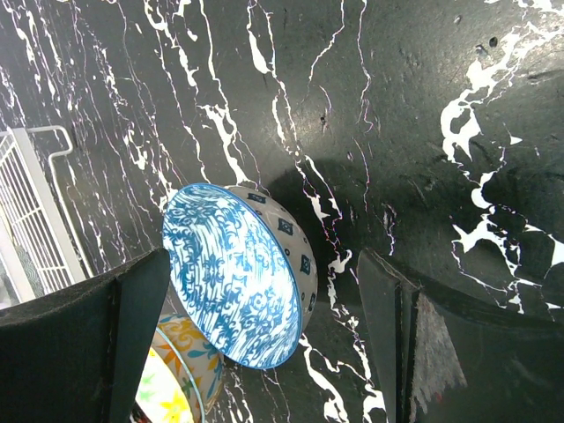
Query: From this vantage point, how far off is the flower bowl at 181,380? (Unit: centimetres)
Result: 27.5cm
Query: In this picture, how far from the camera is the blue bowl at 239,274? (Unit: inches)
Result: 10.2in
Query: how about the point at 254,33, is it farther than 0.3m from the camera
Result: no
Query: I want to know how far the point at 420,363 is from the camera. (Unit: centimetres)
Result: 8.8cm
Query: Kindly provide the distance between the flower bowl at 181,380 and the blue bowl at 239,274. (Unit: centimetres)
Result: 10.1cm
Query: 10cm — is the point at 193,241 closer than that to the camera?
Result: no
